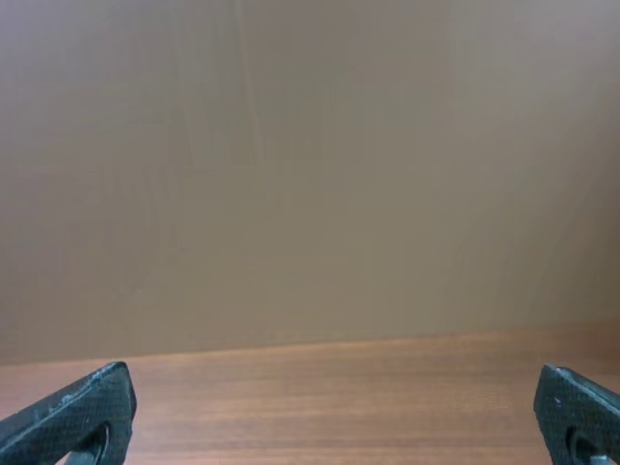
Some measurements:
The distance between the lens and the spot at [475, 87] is 519 millimeters.
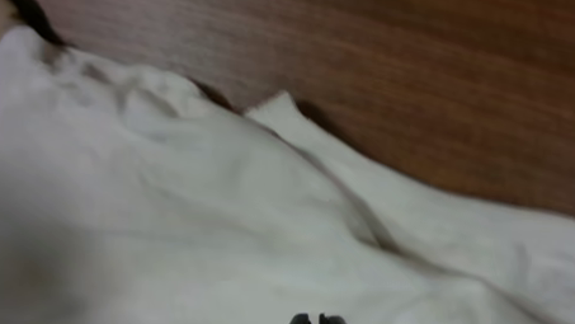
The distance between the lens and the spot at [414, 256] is 181 millimeters.
